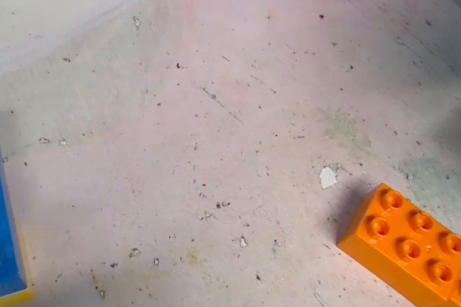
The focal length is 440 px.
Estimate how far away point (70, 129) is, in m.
0.224
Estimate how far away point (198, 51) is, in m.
0.253
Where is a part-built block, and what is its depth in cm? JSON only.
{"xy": [397, 239], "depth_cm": 20.0}
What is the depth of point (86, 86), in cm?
23.5
